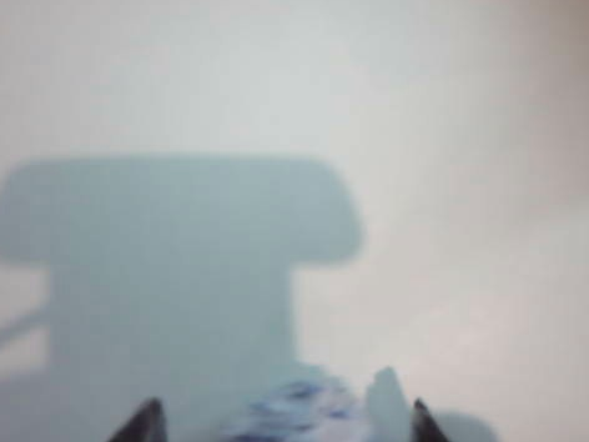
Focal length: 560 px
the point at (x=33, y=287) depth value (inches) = 5
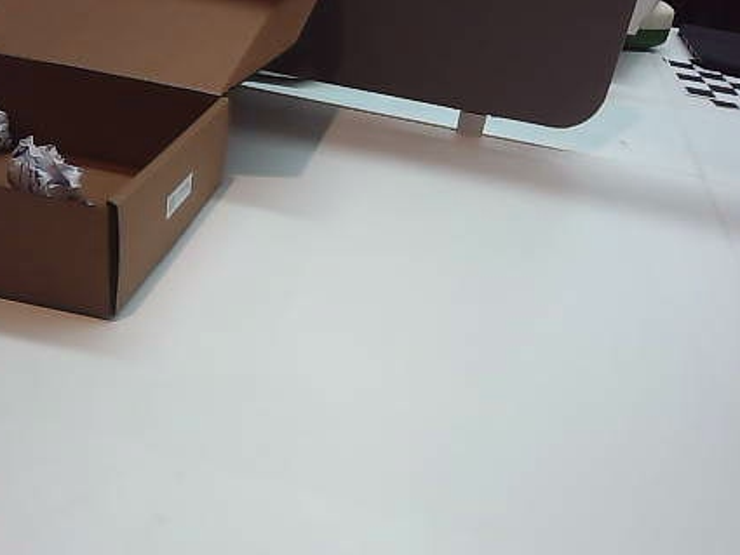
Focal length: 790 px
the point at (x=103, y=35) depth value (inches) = 22
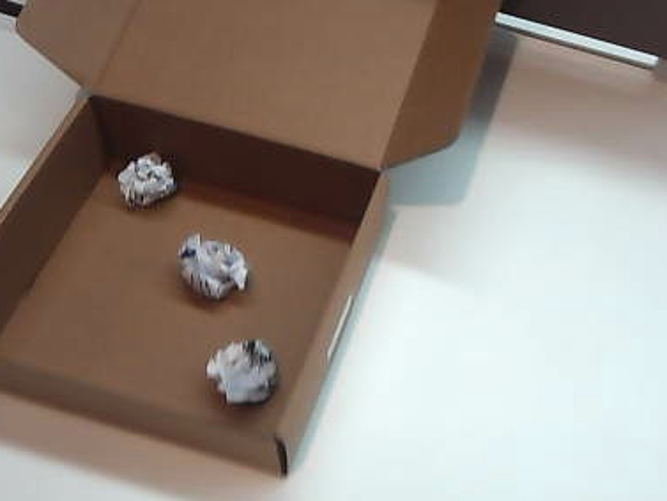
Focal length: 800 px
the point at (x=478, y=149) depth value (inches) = 23
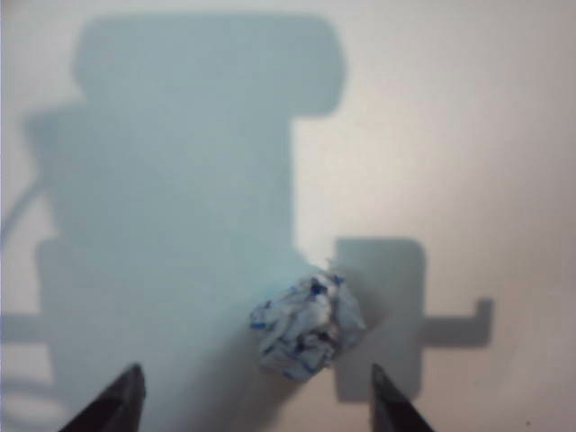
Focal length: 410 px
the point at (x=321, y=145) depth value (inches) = 5
